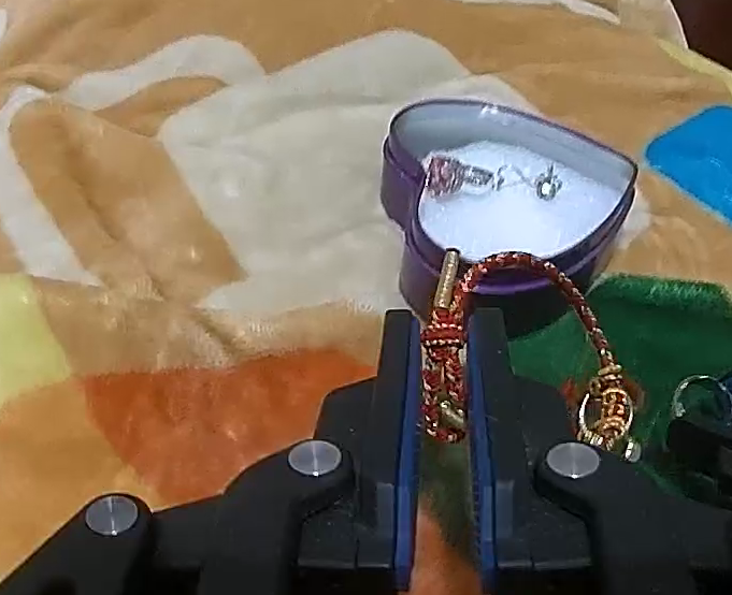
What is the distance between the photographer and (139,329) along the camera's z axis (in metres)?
0.189

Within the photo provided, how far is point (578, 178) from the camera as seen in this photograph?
25.2 cm

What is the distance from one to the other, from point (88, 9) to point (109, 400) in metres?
0.224

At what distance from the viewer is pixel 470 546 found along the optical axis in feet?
0.564

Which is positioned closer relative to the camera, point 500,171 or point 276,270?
point 276,270

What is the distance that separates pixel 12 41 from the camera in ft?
0.954

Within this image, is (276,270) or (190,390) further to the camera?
(276,270)

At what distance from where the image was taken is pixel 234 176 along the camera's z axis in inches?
10.22

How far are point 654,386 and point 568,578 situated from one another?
16.7 cm

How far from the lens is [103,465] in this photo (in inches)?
6.17

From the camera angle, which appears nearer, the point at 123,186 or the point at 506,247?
the point at 506,247

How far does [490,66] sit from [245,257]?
176 mm

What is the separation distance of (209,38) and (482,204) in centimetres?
15.7

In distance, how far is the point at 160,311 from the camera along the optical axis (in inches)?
7.74

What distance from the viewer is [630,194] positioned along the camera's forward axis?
9.44 inches

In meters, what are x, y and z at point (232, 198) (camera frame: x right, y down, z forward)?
(-0.052, -0.037, 0.254)

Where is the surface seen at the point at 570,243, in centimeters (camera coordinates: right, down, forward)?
(6.9, -1.7, 21.8)
